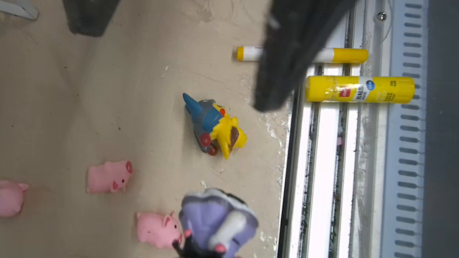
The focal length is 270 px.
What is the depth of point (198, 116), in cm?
27.0
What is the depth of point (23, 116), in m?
0.317
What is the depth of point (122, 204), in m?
0.295
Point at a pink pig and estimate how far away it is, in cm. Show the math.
Location: (108, 175)
Edges: (87, 176), (130, 176)
Size in pixels = 130 − 87 = 43 px
Physical size ≈ 4.3 cm
Depth = focal length × physical size ÷ size in pixels = 270 × 4.3 ÷ 43 = 27.0 cm
